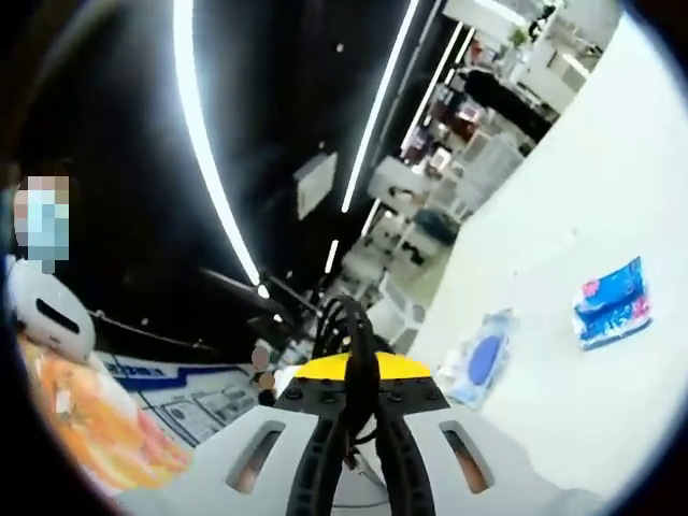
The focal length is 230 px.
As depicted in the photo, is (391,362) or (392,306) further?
(392,306)

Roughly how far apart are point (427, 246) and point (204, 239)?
3.85 meters

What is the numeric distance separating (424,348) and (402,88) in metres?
5.19

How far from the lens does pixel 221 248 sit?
9.254 feet

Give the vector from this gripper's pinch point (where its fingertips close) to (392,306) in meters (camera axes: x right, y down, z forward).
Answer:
(0.256, 0.354, 1.516)

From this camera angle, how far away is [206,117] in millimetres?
1387

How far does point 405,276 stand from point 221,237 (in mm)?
3734

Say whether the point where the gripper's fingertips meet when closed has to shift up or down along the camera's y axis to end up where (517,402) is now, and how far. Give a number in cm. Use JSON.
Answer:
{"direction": "down", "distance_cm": 18.9}

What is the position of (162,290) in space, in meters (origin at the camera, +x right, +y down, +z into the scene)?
(-2.503, 0.505, 2.114)

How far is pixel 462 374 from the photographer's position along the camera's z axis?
0.42 m

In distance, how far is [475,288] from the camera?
2.145ft

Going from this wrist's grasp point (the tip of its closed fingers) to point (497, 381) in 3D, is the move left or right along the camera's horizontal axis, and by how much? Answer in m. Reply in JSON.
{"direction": "right", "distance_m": 0.255}

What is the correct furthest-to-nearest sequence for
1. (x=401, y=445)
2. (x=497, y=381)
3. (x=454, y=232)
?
(x=454, y=232) > (x=497, y=381) > (x=401, y=445)

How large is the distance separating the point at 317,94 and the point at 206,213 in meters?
1.98

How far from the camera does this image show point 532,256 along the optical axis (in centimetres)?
43.5

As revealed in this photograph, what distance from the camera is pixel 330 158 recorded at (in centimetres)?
336.4

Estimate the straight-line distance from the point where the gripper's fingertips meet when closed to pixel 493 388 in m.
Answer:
0.37

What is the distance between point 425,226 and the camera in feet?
12.43

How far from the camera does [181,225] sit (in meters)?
1.97

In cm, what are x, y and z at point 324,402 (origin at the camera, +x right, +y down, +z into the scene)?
(-1.1, 5.0, 6.3)

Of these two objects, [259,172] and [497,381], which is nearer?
[497,381]

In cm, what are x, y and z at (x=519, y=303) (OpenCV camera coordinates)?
(35.9, 11.5, 40.0)

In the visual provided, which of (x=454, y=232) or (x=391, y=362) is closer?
(x=391, y=362)

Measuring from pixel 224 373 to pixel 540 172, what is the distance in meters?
5.38

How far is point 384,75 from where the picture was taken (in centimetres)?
298.7

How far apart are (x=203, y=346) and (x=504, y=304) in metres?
4.79

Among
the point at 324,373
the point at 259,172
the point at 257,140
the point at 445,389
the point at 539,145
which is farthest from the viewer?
the point at 259,172
